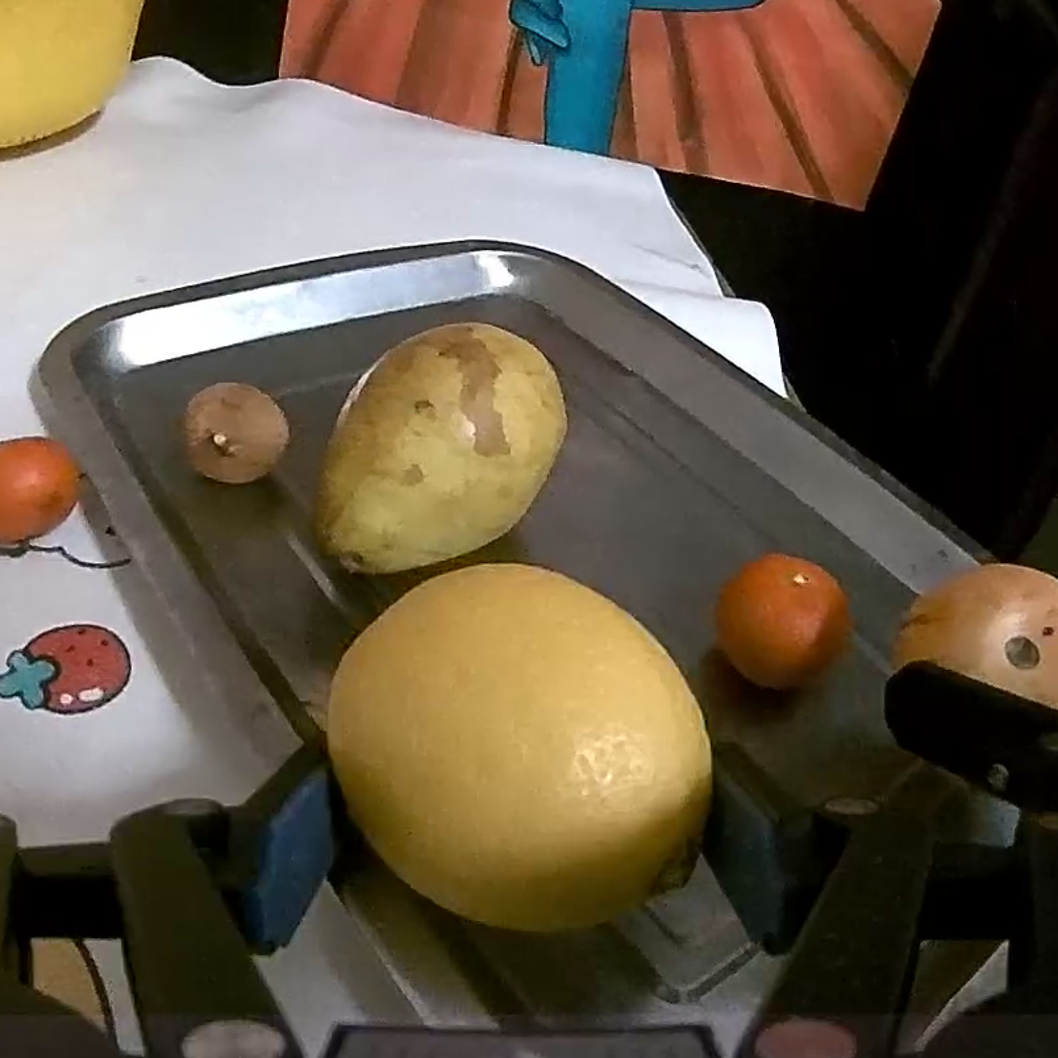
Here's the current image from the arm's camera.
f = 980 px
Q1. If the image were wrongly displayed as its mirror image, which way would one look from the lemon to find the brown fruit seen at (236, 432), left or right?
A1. right

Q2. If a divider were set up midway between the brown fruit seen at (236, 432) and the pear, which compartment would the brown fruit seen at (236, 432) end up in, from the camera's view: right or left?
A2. left

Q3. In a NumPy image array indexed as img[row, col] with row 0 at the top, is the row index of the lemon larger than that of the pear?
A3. yes

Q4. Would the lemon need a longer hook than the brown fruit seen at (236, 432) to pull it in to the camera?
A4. no

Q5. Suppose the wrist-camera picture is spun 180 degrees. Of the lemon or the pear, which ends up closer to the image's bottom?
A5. the pear

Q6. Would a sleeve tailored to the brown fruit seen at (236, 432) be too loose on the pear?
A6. no

